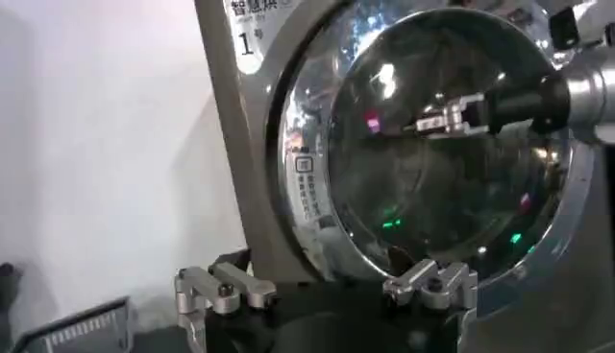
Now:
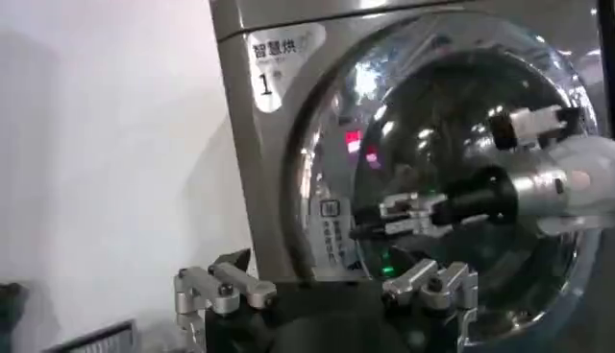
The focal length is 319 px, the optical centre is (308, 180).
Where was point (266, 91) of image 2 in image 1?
[247, 51]
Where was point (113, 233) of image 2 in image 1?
[105, 212]
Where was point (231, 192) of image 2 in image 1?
[222, 168]
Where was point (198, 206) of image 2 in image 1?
[189, 183]
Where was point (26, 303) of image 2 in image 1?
[21, 283]
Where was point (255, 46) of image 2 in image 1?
[234, 3]
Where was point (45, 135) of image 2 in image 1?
[28, 113]
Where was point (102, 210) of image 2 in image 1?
[92, 189]
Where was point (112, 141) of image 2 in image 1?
[99, 118]
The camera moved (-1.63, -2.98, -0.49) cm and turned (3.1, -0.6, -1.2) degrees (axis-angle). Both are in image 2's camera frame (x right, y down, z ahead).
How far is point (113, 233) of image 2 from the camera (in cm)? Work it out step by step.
In image 1: (105, 212)
Lens distortion: small
With the camera's turn undone = (105, 212) rotated by (-3.1, 0.6, 1.2) degrees = (108, 225)
Shift in y = 225 - 233 = -8 px, too small to triangulate
Depth: about 108.2 cm
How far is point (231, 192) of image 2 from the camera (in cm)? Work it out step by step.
In image 1: (222, 168)
Lens distortion: small
With the camera's turn undone = (222, 168) rotated by (-3.1, 0.6, 1.2) degrees = (226, 184)
Shift in y = 184 - 192 = -8 px, too small to triangulate
Depth: about 108.2 cm
